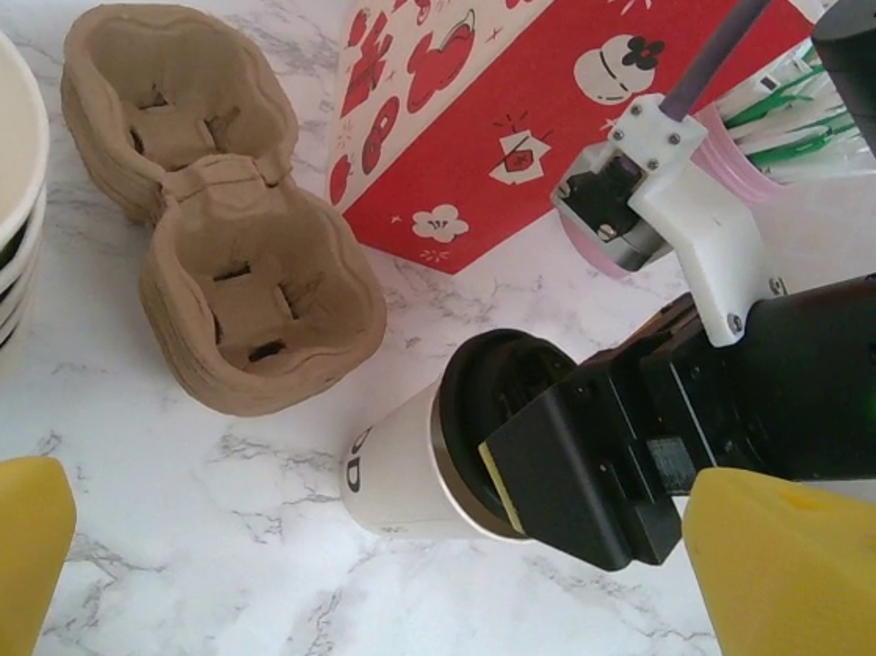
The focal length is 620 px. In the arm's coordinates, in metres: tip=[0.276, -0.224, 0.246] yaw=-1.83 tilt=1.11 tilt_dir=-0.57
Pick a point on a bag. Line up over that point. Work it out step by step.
Bag: pixel (533, 104)
Going straight down, the gripper lands at: (112, 586)
Offset right in the picture ≈ 0.130 m
Offset up in the picture ≈ 0.220 m
Picture right, in the arm's axes = (cos(yaw), sin(yaw)) = (cos(-1.83), sin(-1.83)) = (-0.256, -0.967)
Picture up, in the arm's axes = (-sin(yaw), cos(yaw)) = (0.967, -0.256)
Move = offset right * picture right + offset up * picture up = 0.130 * (-0.256, -0.967) + 0.220 * (0.967, -0.256) = (0.179, -0.182) m
Target = tip + move = (0.276, -0.224) + (0.179, -0.182) = (0.455, -0.406) m
Distance to move = sqrt(0.179^2 + (-0.182)^2) = 0.255 m
Already lined up (within 0.02 m)? 0.255 >= 0.02, so no
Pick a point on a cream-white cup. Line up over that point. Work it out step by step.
Cream-white cup: pixel (416, 472)
Going straight down, the gripper lands at: (112, 586)
Offset right in the picture ≈ 0.101 m
Offset up in the picture ≈ 0.045 m
Picture right, in the arm's axes = (cos(yaw), sin(yaw)) = (cos(-1.83), sin(-1.83)) = (-0.256, -0.967)
Picture up, in the arm's axes = (-sin(yaw), cos(yaw)) = (0.967, -0.256)
Move = offset right * picture right + offset up * picture up = 0.101 * (-0.256, -0.967) + 0.045 * (0.967, -0.256) = (0.018, -0.109) m
Target = tip + move = (0.276, -0.224) + (0.018, -0.109) = (0.294, -0.333) m
Distance to move = sqrt(0.018^2 + (-0.109)^2) = 0.110 m
Already lined up (within 0.02 m)? 0.110 >= 0.02, so no
